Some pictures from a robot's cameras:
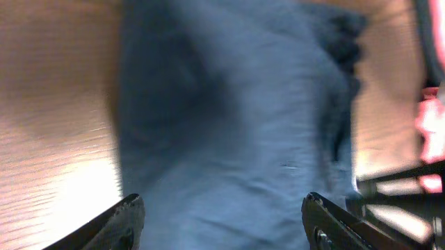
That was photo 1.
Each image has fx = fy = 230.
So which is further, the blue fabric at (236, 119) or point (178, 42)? the blue fabric at (236, 119)
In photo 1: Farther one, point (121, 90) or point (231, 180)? point (231, 180)
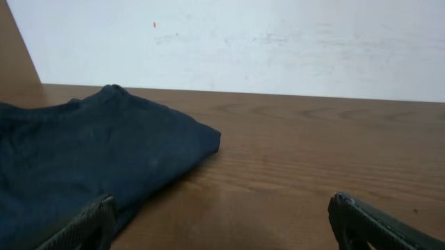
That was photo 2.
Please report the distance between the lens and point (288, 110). 539 mm
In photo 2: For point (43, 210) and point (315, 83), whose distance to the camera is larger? point (315, 83)
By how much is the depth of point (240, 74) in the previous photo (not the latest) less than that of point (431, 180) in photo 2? 139 mm
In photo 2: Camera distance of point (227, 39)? 548 mm
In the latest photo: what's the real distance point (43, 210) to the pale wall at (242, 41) 492 mm
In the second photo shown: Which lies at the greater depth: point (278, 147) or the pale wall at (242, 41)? the pale wall at (242, 41)
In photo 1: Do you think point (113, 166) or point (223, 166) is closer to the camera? point (113, 166)
